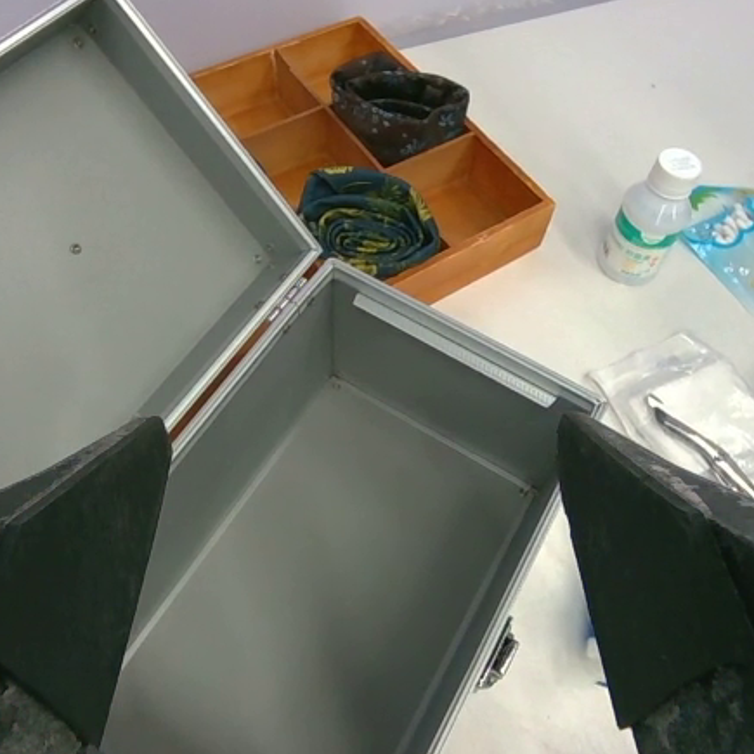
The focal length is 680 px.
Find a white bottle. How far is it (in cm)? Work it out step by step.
Pixel: (654, 214)
Endpoints: (610, 276), (694, 155)
Apparent span = √((694 - 610)² + (276 - 155)²) = 147 px
True span ≈ 10.2 cm
Distance = focal length × true span / apparent span = 680 × 10.2 / 147 = 47.2 cm
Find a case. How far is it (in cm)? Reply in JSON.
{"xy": [52, 255], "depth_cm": 29.9}
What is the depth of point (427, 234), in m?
0.450
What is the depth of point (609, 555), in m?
0.116
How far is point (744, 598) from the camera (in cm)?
7.5
